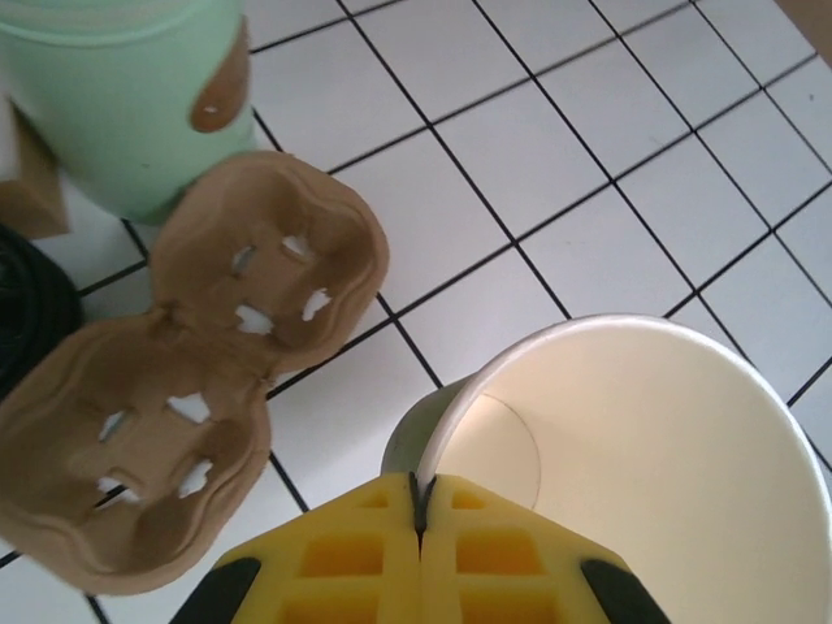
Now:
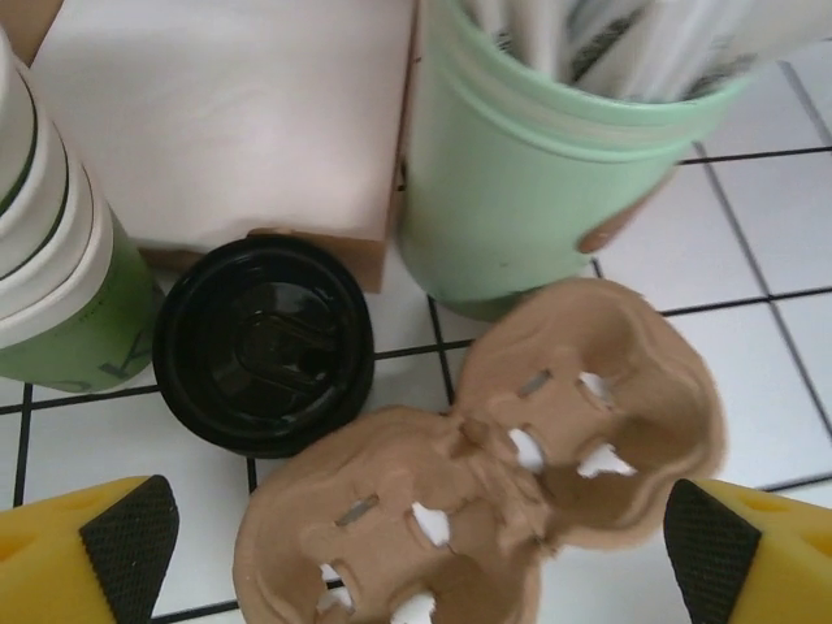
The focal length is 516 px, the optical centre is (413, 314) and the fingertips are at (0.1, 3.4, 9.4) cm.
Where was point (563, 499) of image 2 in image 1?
[292, 345]
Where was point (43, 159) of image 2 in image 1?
out of view
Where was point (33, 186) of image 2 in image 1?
out of view
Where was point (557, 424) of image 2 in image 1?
[272, 288]
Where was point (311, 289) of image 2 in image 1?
out of view
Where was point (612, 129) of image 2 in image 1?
[117, 7]
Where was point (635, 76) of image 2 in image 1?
out of view
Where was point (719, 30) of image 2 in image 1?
out of view
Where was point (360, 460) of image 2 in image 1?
[77, 379]
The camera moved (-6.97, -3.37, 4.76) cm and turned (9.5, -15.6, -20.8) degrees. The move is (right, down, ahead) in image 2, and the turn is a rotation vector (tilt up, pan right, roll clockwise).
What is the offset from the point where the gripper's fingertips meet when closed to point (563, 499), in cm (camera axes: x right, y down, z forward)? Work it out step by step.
Match in image 1: (292, 345)
Lens distortion: small
With the camera's turn undone = (292, 345) rotated by (-9.5, 15.6, 20.8) degrees = (413, 409)
Shift in x = 413 - 563 = -150 px
Pixels from centre = 413 - 413 = 0 px
Depth = (focal length * move right - pixels from centre * move ahead) / shift = (516 * (-6.97) - 0 * 4.76) / (-150) = (-3596.52 - 0) / (-150) = -3596.52 / (-150) = 24.0 cm
Right of the camera = (x - centre x) * depth / focal length = (563 - 413) * 24.0 / 516 = 7.0 cm
Down from the camera = (y - centre y) * depth / focal length = (499 - 314) * 24.0 / 516 = 8.6 cm
From the fingertips = (right, down, depth) - fingertips = (7.0, 8.6, 24.0) - (0.1, 3.4, 9.4) = (6.9, 5.2, 14.6) cm
Is that point where the fingertips would close? no
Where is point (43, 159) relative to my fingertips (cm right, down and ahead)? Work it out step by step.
Match in image 1: out of view, so can't triangulate
Depth by eye: about 14.8 cm
Right of the camera: about -10.8 cm
Down from the camera: about -4.5 cm
From the fingertips = (right, down, depth) - fingertips = (-10.8, -4.5, 14.8) - (0.1, 3.4, 9.4) = (-10.9, -7.9, 5.4) cm
Is that point where the fingertips would close? no
